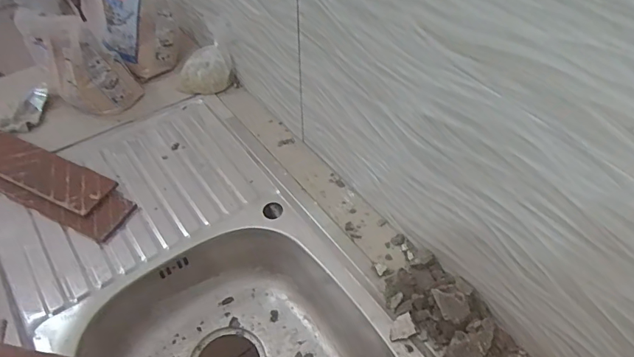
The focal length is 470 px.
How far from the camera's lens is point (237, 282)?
2.562 feet

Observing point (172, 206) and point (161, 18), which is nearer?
point (172, 206)

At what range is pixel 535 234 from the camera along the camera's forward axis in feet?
1.532

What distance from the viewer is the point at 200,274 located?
0.775 m

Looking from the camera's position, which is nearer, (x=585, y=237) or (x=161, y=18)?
(x=585, y=237)

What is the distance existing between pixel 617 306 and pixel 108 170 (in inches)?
29.72

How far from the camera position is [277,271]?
787 millimetres

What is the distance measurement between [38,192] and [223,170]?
29.9 centimetres

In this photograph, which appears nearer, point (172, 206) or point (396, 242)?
point (396, 242)

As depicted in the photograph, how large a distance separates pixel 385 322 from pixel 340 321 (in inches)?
6.40

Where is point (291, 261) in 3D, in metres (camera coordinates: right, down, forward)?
(-0.043, 0.140, 0.789)

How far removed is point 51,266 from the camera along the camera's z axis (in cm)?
70.4

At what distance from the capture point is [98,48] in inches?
35.04

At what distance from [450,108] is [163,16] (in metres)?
0.749

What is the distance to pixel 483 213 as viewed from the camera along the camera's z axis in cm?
52.4

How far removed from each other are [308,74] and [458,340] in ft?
1.426

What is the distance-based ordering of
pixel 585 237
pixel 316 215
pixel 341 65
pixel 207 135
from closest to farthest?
pixel 585 237 < pixel 341 65 < pixel 316 215 < pixel 207 135

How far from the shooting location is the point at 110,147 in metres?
0.892

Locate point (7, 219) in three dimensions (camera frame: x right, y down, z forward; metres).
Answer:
(-0.505, 0.067, 0.764)

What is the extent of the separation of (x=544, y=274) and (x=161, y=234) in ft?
1.755

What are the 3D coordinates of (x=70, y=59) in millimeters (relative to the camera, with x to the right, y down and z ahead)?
(-467, -225, 886)

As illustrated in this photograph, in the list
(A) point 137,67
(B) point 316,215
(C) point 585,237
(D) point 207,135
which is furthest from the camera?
(A) point 137,67

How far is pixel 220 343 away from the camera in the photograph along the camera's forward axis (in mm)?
742
